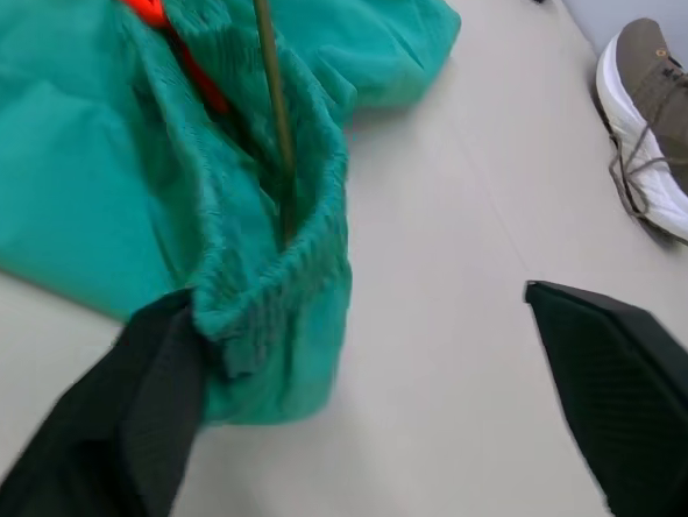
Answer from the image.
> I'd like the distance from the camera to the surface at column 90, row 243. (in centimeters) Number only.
16.4
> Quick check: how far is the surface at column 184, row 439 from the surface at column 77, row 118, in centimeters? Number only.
15.8
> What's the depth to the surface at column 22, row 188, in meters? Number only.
0.159
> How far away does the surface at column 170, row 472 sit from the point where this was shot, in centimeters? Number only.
7.0
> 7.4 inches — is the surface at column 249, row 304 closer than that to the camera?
yep
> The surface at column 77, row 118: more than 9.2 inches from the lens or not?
nope
